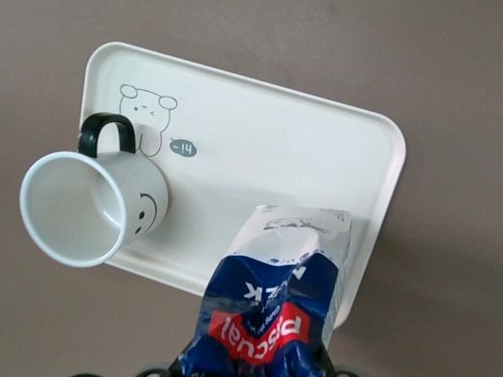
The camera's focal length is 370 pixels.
### If you measured straight from the cup seen at [88, 204] to the black handle seen at [95, 121] with a ruler, what would you get? (Unit: cm)
10.7 cm

### Quick one: is the cup under 5 cm wide? Return a boolean.
false

### In terms of distance to the camera, which is greater: the cup or the black handle seen at [95, 121]?
the cup

